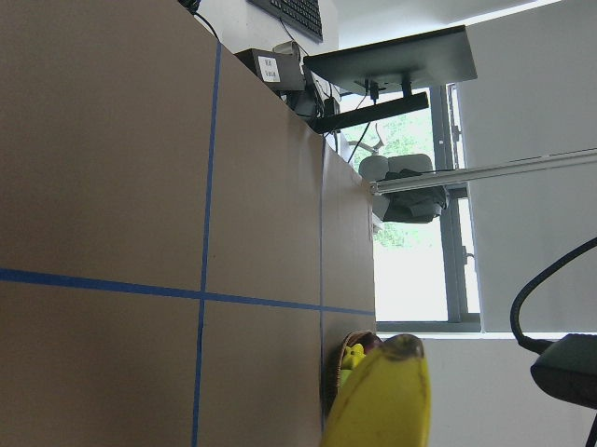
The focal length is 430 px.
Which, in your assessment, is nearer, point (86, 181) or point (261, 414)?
point (86, 181)

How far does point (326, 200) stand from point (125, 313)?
632 millimetres

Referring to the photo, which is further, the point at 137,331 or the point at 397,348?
the point at 137,331

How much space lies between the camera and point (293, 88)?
1015 millimetres

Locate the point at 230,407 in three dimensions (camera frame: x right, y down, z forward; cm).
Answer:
(-9.7, 26.1, 61.8)

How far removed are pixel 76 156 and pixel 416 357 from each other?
15.33 inches

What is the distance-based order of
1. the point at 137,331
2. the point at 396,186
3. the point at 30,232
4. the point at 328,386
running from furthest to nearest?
the point at 396,186, the point at 328,386, the point at 137,331, the point at 30,232

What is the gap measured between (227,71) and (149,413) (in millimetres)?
509

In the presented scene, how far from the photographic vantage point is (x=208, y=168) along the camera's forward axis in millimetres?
626

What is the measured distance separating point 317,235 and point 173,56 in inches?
19.56

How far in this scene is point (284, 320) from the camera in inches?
31.01

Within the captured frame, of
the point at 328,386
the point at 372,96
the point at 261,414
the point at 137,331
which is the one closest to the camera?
the point at 137,331

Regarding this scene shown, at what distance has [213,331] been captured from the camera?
23.65 inches

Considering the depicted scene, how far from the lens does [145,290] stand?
49.8cm

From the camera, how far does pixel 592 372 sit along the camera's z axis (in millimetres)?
209

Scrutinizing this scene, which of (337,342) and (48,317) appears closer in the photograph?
(48,317)

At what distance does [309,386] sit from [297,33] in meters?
0.95

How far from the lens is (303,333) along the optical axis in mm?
848

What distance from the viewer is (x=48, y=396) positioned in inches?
15.13

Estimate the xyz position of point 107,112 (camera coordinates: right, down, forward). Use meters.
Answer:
(-0.209, -0.124, 0.474)

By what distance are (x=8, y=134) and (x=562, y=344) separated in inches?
17.53

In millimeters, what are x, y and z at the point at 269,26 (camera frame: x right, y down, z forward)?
(-74, -496, 1079)

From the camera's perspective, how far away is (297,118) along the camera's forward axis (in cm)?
92.0
